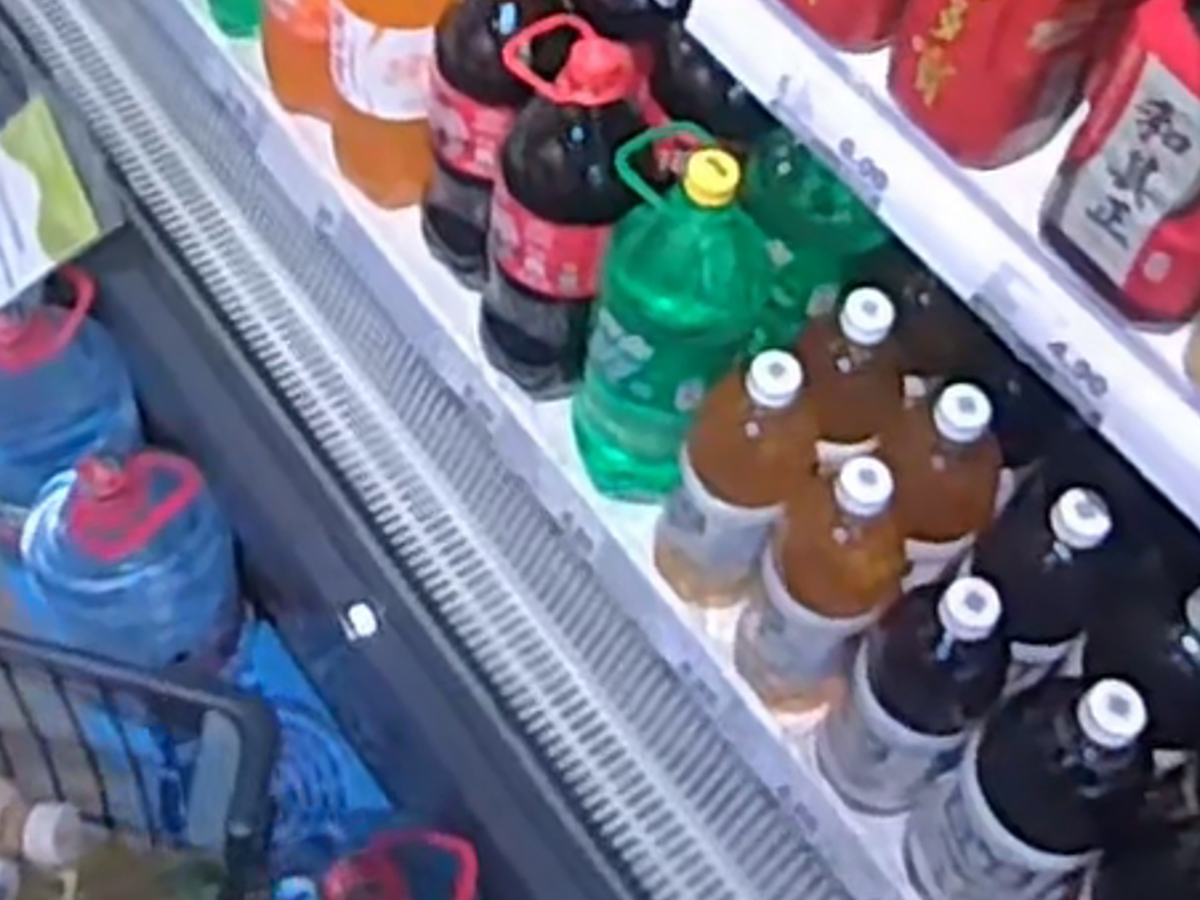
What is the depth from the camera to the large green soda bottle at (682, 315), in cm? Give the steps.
Edge pixels: (711, 140), (639, 503)
Physical span parallel to the image plane ~ 24.0 cm
Apparent span = sqrt((711 - 639)**2 + (503 - 140)**2) = 370 px
Focal length ~ 1700 px
Depth = focal length * physical span / apparent span = 1700 * 24.0 / 370 = 110.3 cm
